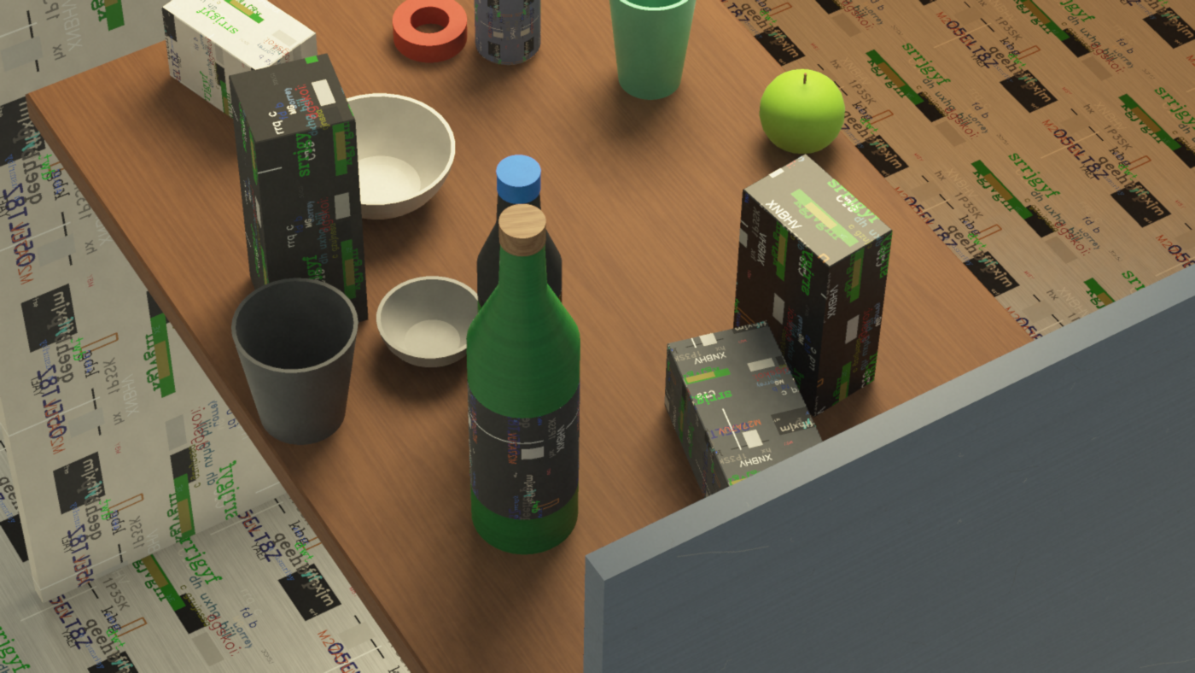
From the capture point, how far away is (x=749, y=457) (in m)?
2.146

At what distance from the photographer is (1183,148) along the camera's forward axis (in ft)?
12.323

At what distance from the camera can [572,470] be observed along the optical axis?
7.005 feet

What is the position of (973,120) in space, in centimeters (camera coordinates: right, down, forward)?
(45.9, -26.3, 378.2)

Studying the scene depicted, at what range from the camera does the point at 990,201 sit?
12.118 feet

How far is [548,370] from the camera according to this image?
2.035m

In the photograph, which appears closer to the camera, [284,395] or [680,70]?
[284,395]

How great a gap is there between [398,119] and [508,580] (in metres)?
0.436

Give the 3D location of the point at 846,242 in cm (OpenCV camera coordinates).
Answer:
(17.3, -6.6, 215.3)

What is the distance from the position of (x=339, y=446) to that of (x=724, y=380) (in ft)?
0.932

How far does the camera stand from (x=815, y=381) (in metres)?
2.231

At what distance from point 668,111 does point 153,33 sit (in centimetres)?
58.3

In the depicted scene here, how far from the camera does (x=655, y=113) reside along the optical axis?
2465mm

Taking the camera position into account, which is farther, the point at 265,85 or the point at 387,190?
the point at 387,190

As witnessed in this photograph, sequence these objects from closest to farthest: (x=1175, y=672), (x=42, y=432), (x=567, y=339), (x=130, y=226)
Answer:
(x=567, y=339) → (x=1175, y=672) → (x=130, y=226) → (x=42, y=432)

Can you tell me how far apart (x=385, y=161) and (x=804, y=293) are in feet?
1.330

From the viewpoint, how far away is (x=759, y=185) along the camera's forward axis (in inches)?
86.13

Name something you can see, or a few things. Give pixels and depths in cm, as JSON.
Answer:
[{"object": "box", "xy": [813, 278], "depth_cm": 216.3}, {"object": "cup", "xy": [294, 342], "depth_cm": 225.0}]
